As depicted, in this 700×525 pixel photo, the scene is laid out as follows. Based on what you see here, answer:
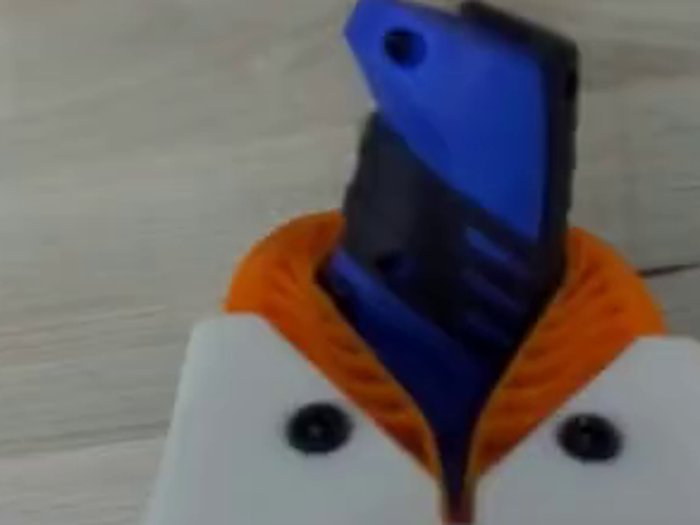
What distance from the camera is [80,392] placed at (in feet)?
0.964

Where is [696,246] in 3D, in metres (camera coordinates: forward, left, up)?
(0.254, -0.104, 0.004)

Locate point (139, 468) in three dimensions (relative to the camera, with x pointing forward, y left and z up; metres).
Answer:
(0.303, 0.069, -0.068)

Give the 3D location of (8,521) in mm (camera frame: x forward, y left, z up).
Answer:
(316, 115, -88)

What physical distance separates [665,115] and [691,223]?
35mm

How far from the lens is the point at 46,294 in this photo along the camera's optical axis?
28.1 cm

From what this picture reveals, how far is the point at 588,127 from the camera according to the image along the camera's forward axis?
0.241 meters

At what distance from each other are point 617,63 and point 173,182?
132 mm

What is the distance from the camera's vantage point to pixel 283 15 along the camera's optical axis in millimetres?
236

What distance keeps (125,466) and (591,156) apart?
18.3 centimetres

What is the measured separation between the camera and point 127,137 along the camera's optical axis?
257mm

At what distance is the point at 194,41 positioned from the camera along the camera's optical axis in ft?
0.795

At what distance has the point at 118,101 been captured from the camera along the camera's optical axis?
0.252 metres

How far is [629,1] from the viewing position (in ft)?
0.737

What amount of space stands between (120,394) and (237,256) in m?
0.064

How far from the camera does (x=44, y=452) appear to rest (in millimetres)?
304
